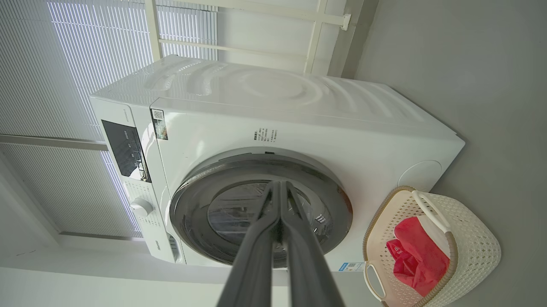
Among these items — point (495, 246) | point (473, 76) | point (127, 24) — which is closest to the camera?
point (495, 246)

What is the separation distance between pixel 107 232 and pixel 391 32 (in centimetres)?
236.9

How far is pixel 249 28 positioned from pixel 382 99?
800 mm

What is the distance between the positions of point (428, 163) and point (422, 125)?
87mm

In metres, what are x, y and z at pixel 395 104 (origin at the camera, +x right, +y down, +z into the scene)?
(0.337, -0.125, 0.549)

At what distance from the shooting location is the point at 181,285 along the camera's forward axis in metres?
1.403

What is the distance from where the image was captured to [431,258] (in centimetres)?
36.4

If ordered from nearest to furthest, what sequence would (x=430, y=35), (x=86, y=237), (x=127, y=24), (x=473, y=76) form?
1. (x=473, y=76)
2. (x=430, y=35)
3. (x=127, y=24)
4. (x=86, y=237)

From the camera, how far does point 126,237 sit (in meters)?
1.763

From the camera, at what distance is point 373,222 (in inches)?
22.15

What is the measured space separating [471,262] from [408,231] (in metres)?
0.130

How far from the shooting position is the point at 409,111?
51.9 centimetres

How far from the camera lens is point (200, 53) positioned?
1.095m

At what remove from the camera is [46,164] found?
1.367 m

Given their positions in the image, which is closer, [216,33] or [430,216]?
[430,216]

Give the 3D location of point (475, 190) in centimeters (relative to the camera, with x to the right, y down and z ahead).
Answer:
(43.1, 8.3, 41.7)

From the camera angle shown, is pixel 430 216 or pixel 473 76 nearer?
pixel 430 216

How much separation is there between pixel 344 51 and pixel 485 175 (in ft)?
2.698

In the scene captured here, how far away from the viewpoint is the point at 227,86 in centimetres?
52.0

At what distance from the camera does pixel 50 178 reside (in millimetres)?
1427

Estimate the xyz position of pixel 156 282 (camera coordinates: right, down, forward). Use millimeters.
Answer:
(-775, 903, 1399)

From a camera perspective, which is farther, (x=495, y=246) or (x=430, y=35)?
(x=430, y=35)

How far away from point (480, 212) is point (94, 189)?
203.4 cm
